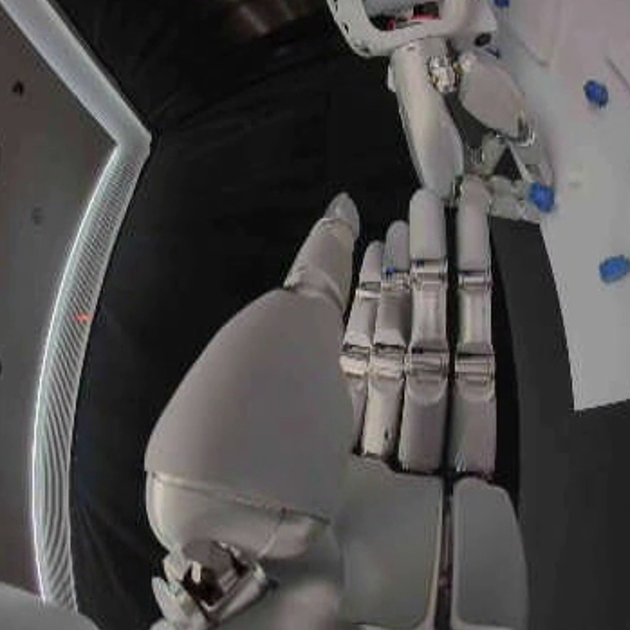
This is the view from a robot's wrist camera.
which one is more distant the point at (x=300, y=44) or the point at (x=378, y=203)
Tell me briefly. The point at (x=300, y=44) is further away.
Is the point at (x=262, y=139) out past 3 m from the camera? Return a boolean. false
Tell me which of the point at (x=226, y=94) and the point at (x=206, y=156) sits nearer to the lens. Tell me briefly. Closer: the point at (x=206, y=156)
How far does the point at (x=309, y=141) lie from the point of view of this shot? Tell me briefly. Depth: 1.02 m.
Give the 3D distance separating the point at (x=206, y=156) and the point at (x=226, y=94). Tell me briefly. Estimated: 0.57 m.
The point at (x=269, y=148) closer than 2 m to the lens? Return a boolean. true
